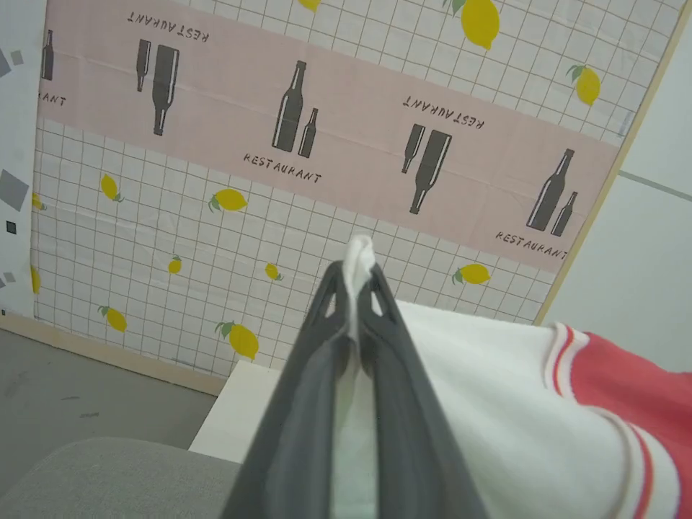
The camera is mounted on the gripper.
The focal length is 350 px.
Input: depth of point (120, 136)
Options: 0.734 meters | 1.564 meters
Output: 0.734 meters
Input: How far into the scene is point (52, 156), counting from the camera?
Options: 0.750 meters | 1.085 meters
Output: 0.750 meters
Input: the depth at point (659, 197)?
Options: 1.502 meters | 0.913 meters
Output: 0.913 meters
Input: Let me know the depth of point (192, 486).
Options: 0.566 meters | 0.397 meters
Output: 0.397 meters
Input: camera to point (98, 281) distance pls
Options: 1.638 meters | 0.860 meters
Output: 0.860 meters
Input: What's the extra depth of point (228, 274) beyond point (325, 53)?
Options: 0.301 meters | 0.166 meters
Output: 0.166 meters
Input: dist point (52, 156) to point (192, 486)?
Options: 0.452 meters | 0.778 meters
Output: 0.778 meters
